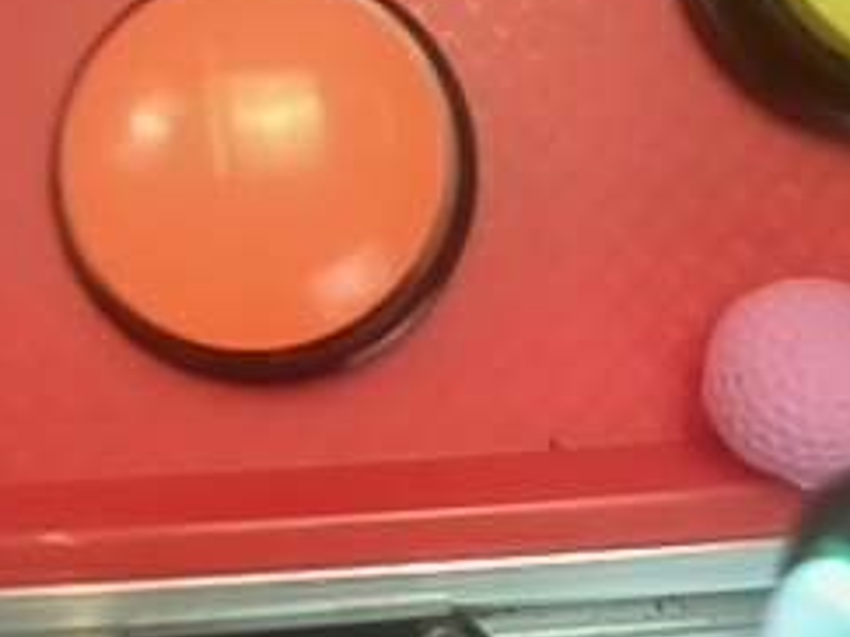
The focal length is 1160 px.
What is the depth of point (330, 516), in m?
0.234
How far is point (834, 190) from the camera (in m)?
0.251
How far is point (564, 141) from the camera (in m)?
0.251
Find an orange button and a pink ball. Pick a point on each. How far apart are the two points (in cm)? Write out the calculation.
Orange button: at (264, 131), depth ≈ 21.4 cm
Pink ball: at (809, 358), depth ≈ 20.9 cm
Difference across the image ≈ 10.8 cm
Depth difference = 21.4 - 20.9 = 0.5 cm
Distance = √(difference across the image² + depth difference²) = √(10.8² + 0.5²) = 10.8 cm
